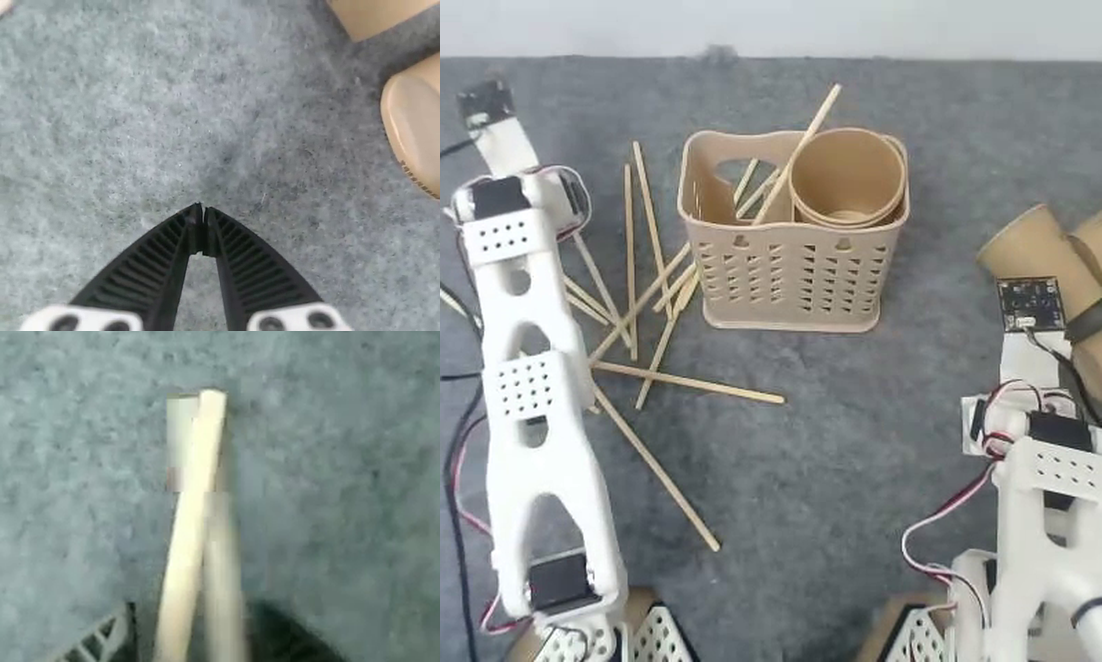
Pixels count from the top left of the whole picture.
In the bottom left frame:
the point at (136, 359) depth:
12.9 cm
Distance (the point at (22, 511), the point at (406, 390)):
7.5 cm
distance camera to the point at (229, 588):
12.6 cm
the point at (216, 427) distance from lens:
12.8 cm
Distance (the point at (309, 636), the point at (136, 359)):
5.8 cm
